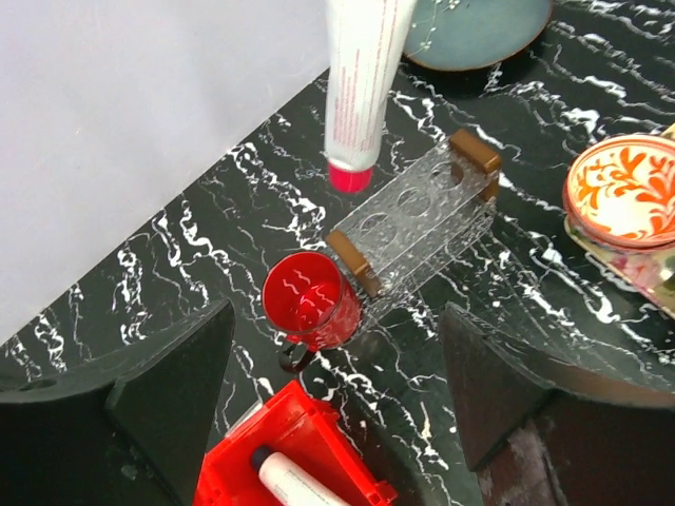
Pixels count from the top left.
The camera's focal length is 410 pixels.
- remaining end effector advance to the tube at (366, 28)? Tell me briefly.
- 98 mm.
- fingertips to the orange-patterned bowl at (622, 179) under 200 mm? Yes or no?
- no
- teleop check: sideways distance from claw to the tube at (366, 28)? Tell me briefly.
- From here, 13 mm to the right.
